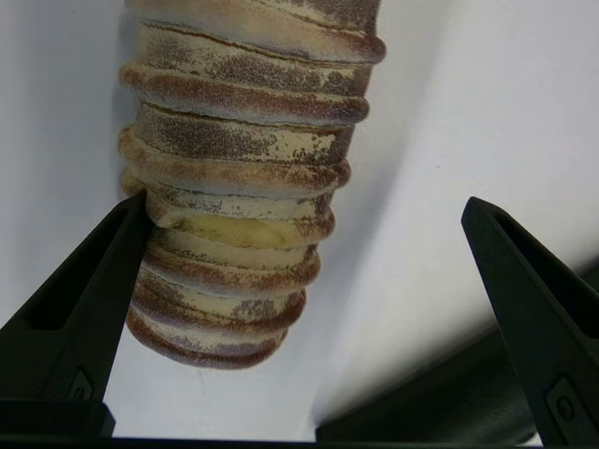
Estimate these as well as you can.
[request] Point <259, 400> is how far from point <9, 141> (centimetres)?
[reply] Around 16.8 centimetres.
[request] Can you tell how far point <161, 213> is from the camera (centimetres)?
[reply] Around 11.1 centimetres.
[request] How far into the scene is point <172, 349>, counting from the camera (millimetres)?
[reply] Around 124 millimetres.
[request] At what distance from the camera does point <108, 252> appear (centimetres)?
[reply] Around 9.3 centimetres.
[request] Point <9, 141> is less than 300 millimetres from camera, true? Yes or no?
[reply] Yes.
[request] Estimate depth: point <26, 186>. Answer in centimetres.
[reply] Around 14.2 centimetres.
